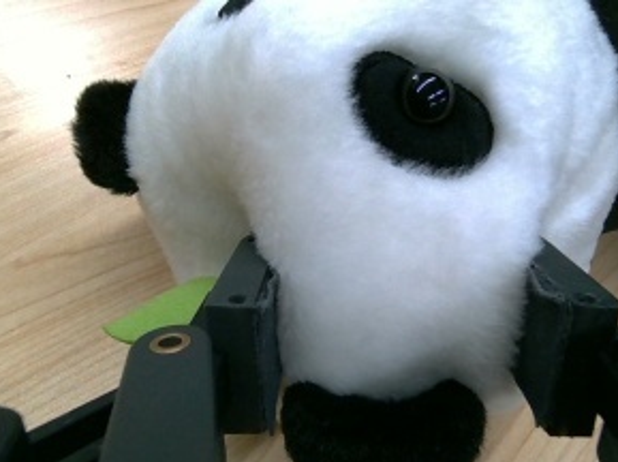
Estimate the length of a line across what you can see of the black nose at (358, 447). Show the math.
Actual size ≈ 3.9 cm
Opposite edges: (285, 449), (480, 446)
Apparent size = √((480 - 285)² + (449 - 446)²) = 195 px
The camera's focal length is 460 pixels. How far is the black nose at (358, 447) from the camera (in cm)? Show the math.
Depth = focal length · actual size / apparent size = 460 · 3.9 / 195 = 9.2 cm
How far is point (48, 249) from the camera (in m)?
0.153
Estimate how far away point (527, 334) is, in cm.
8.2
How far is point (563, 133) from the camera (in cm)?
8.9
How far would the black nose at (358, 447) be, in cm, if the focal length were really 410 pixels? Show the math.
Depth = focal length · actual size / apparent size = 410 · 3.9 / 195 = 8.2 cm
